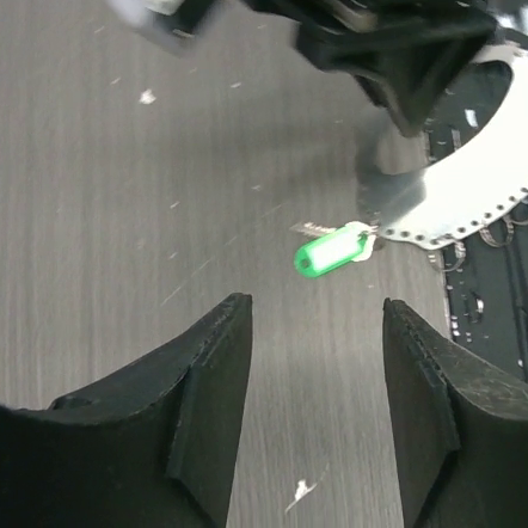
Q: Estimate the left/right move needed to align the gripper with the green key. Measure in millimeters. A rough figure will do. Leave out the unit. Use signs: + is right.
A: 8
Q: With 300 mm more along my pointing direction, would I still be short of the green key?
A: No
